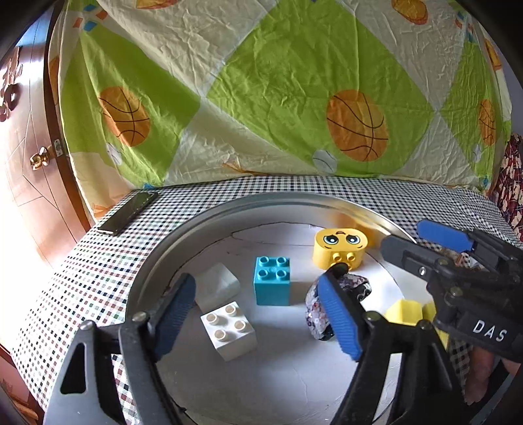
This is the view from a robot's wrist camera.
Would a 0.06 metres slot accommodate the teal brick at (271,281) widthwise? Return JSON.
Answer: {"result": true}
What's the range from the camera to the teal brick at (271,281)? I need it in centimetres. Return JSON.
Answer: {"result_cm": 16.6}
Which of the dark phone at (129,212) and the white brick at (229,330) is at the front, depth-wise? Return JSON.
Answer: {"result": "white brick"}
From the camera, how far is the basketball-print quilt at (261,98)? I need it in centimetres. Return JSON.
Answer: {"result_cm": 33.1}
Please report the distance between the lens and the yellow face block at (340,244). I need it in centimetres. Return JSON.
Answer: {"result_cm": 20.4}
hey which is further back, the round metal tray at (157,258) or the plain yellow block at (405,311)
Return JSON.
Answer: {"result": "round metal tray"}
